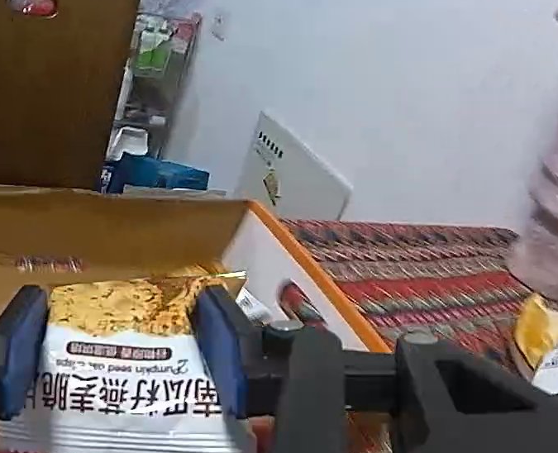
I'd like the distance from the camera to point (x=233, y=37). 178.4cm
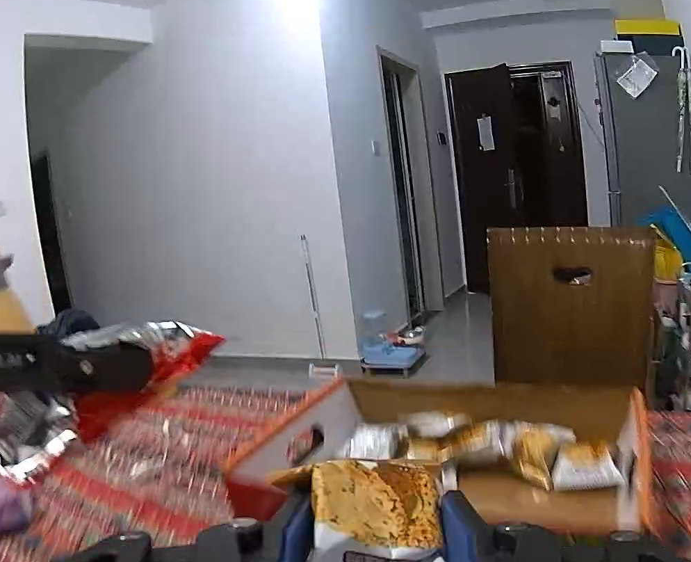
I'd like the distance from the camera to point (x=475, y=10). 413.2cm
